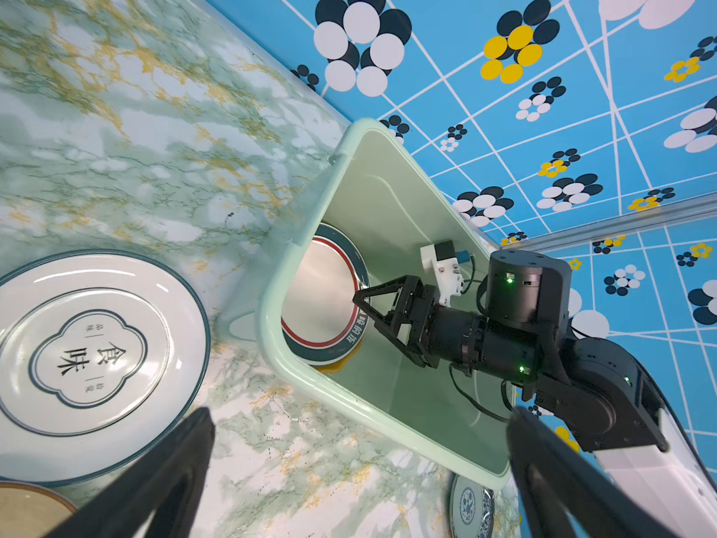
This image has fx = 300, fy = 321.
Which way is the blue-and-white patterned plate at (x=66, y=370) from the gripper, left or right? left
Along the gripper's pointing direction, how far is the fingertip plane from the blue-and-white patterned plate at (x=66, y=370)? approximately 12.9 cm
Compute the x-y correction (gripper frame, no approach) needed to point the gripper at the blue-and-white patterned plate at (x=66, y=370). left: 25.2 cm, down: 11.7 cm
